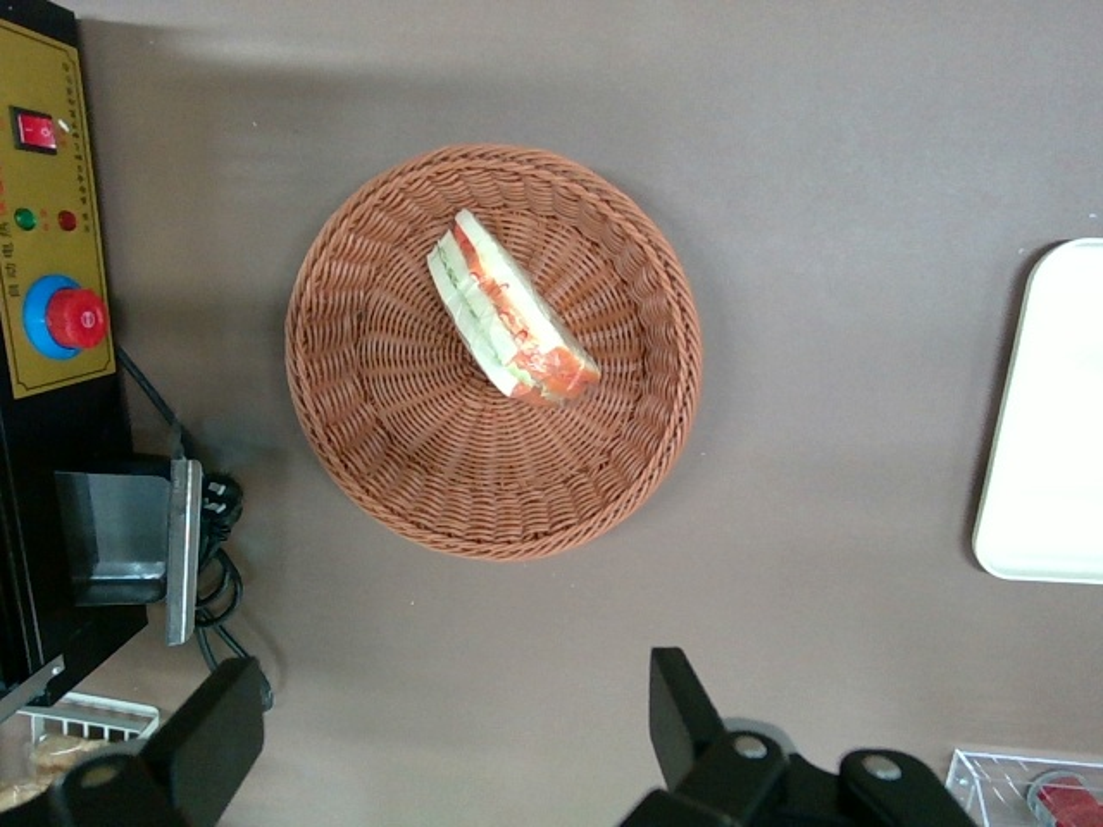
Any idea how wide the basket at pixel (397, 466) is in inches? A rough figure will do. Somewhere near 11 in.
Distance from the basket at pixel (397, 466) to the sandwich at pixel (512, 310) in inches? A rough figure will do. Close to 7 in.
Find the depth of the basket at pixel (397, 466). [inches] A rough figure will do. The camera is 21 in from the basket at pixel (397, 466).
